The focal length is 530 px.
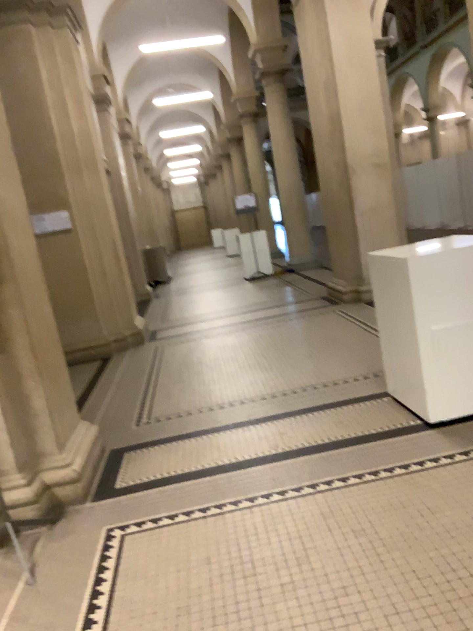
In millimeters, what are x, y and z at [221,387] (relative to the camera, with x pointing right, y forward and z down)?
(-131, 4441, 613)

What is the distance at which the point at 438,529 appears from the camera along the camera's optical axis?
214 cm

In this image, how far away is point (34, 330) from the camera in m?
2.99

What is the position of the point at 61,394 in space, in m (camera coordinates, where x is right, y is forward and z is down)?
(-1.04, 3.13, 0.48)

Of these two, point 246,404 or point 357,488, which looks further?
point 246,404

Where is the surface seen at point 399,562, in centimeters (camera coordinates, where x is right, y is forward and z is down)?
(61, 200, 94)

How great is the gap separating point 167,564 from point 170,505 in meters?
0.48

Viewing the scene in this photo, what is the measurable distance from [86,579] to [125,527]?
35 cm

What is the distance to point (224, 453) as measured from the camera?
3203mm

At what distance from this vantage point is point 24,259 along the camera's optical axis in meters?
2.97

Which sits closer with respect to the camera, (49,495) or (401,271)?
(49,495)

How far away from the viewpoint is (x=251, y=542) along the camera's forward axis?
2281 mm

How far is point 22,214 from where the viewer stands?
2.99 meters

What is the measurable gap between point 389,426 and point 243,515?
111 centimetres

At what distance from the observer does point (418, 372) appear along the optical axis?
299 centimetres

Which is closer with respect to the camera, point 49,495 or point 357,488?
point 357,488

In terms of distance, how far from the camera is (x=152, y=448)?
3.46 metres

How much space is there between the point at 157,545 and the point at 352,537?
2.83 ft

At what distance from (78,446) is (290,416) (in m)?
1.37

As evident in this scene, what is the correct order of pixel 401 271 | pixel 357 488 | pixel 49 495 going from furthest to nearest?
pixel 401 271
pixel 49 495
pixel 357 488

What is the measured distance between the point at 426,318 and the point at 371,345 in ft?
6.41

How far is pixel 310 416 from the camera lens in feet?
11.5

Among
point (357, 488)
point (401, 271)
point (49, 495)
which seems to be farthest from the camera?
point (401, 271)
